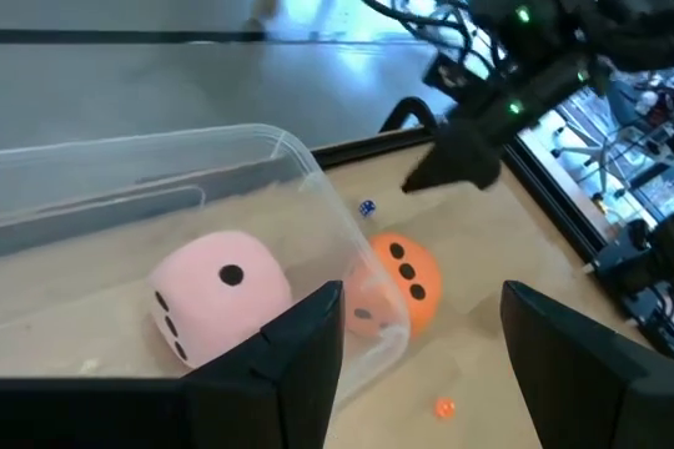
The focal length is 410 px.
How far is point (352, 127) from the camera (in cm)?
207.5
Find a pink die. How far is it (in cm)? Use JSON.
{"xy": [219, 281], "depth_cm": 28.2}
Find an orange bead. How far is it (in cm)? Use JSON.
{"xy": [446, 407], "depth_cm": 41.0}
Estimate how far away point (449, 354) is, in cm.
45.4
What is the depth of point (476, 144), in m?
0.332
